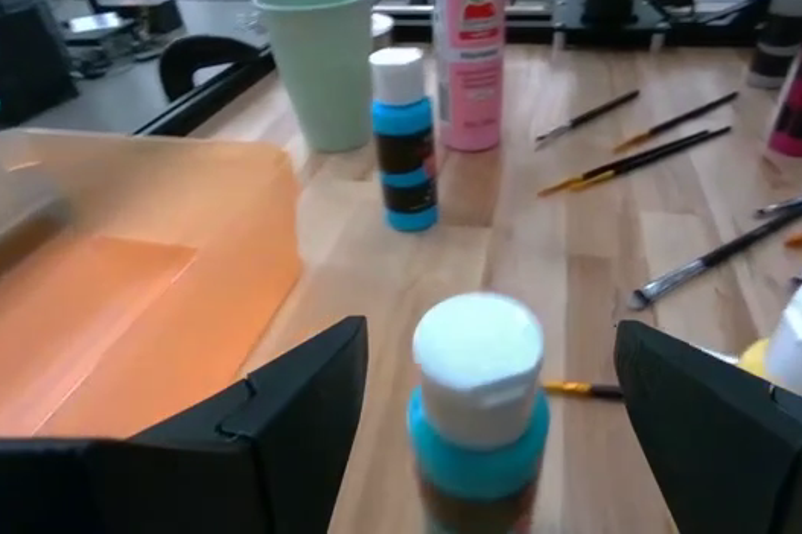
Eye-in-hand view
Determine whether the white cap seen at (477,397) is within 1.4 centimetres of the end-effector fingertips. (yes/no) no
